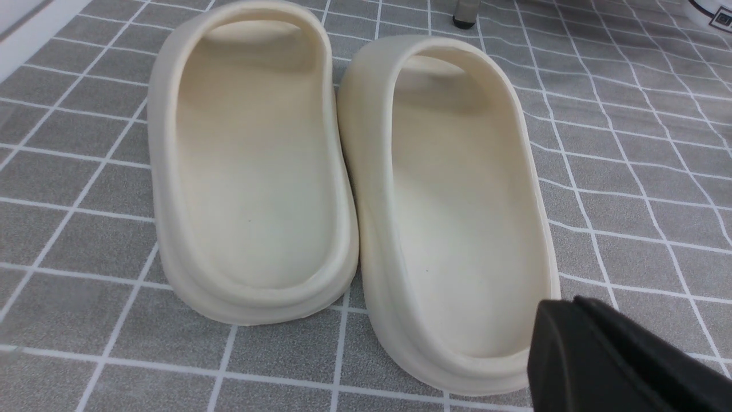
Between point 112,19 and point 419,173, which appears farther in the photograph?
point 112,19

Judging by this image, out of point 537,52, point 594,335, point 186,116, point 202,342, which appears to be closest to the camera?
point 594,335

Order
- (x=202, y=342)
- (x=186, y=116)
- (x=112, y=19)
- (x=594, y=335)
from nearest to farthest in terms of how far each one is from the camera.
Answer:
(x=594, y=335), (x=202, y=342), (x=186, y=116), (x=112, y=19)

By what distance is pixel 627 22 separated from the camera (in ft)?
1.779

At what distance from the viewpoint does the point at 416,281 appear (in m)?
0.236

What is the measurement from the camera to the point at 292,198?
0.830 ft

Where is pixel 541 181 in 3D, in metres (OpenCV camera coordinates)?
(0.110, -0.020, 0.332)

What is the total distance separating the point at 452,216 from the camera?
0.271m

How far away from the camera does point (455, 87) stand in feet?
0.987

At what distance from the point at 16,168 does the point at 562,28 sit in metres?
0.468

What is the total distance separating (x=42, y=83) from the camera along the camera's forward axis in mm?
309

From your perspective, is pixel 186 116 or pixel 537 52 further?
pixel 537 52

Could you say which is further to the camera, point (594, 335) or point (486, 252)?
point (486, 252)

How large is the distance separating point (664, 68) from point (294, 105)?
1.221ft

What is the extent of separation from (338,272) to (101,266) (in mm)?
106

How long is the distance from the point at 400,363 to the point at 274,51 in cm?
19.3

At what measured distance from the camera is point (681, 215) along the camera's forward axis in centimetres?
33.2

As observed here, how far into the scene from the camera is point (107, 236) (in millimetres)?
242

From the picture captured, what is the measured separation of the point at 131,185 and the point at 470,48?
18.6 centimetres

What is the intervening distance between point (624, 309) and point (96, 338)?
0.248 m

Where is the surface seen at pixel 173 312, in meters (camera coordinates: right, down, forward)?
(-0.083, 0.043, 0.221)

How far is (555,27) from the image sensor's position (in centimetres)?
50.7

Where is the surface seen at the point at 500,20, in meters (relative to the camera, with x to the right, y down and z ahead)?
(0.125, -0.183, 0.496)
